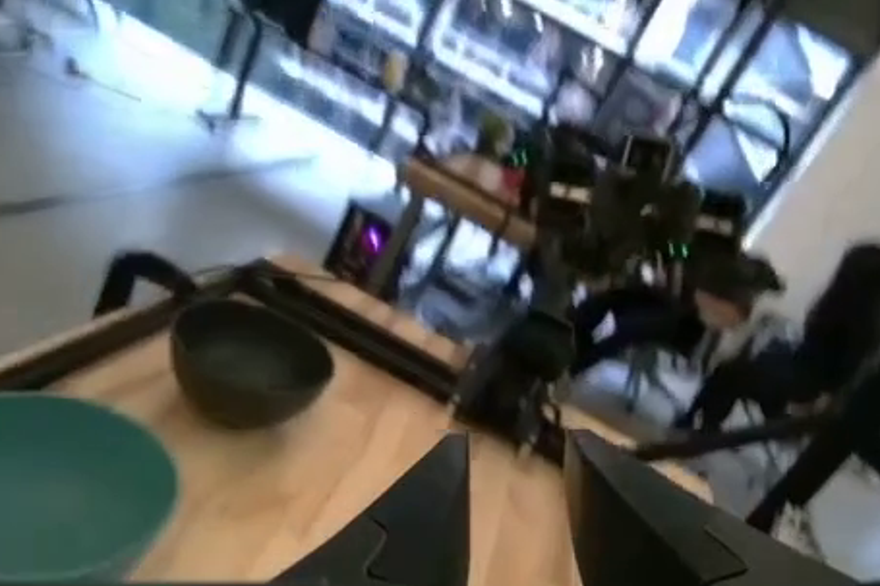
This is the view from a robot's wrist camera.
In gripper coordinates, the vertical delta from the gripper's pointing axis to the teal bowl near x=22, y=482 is 16.0 centimetres down.
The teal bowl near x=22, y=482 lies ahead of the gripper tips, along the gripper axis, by 24.7 centimetres.
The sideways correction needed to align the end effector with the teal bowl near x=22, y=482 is 29.0 centimetres left.
